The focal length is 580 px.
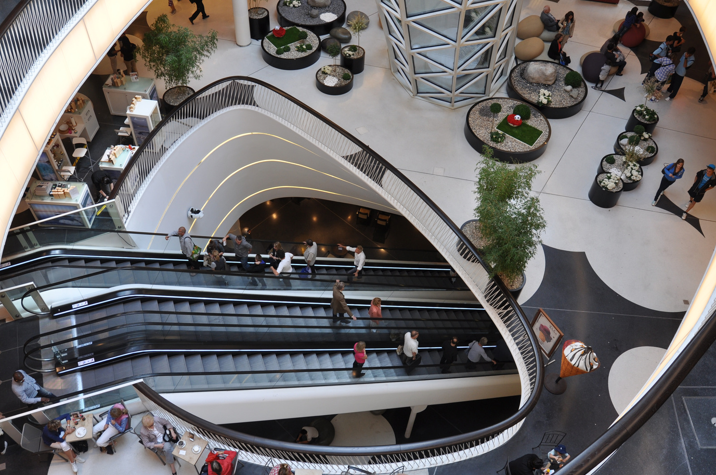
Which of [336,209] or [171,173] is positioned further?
[336,209]

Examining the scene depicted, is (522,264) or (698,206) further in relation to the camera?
(698,206)

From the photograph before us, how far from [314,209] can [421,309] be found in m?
7.25

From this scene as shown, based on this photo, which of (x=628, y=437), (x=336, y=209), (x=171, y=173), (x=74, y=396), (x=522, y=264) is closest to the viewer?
(x=628, y=437)

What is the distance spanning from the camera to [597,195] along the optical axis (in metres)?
14.0

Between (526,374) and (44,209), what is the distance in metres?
10.4

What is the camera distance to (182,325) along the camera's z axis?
418 inches

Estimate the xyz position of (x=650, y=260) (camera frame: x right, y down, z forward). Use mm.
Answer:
(6493, 498, 13105)

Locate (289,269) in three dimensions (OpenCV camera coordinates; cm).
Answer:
(-154, 73, 1292)

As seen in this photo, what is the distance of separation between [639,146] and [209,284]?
11.1 metres

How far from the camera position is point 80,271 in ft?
34.8

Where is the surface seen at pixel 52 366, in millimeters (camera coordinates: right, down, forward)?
(-5128, 2158, 9560)

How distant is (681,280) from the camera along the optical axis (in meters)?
12.8

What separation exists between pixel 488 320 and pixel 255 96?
27.8ft

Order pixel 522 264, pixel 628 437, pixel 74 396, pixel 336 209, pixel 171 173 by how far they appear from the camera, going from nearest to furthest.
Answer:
pixel 628 437 < pixel 74 396 < pixel 522 264 < pixel 171 173 < pixel 336 209

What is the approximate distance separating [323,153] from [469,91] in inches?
181

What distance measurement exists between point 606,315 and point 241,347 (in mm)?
7479

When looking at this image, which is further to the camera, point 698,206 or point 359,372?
point 698,206

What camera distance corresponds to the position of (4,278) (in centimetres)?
990

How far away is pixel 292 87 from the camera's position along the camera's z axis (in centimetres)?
1643

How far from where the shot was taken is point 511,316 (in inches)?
455

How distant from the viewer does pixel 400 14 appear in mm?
14132

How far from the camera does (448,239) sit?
12836 mm
